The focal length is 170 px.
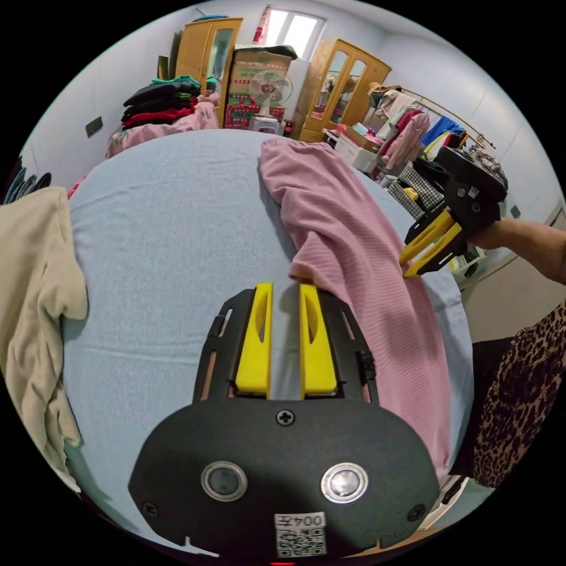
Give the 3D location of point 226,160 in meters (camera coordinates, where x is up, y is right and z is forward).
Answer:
(0.269, -0.122, 0.278)

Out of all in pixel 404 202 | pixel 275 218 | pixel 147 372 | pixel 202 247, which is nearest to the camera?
pixel 147 372

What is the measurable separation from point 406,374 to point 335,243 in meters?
0.203

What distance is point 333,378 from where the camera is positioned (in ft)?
0.211

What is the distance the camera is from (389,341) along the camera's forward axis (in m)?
0.184

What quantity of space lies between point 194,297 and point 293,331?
0.376 feet

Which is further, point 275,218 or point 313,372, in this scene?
point 275,218

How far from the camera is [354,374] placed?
0.065 metres

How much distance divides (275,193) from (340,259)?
0.139 m

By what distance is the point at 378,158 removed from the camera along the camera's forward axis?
142.6 centimetres

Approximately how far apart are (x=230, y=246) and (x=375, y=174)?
8.053 ft

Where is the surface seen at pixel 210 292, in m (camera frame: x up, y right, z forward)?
(-0.005, -0.081, 0.173)

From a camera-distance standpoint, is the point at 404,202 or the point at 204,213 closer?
the point at 204,213

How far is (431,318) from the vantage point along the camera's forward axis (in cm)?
22.5

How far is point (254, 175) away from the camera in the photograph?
272 millimetres

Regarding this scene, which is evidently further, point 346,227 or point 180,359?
point 346,227

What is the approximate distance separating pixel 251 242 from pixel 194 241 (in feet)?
0.248

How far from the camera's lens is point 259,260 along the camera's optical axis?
0.662 feet

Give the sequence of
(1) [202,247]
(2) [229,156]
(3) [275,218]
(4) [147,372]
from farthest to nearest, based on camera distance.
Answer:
(2) [229,156] → (3) [275,218] → (1) [202,247] → (4) [147,372]

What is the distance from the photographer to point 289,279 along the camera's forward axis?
0.201 m

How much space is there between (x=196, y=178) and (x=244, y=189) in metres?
0.099

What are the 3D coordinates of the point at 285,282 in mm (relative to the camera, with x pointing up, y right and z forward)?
(6, 1, 198)

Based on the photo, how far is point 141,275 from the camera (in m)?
0.158
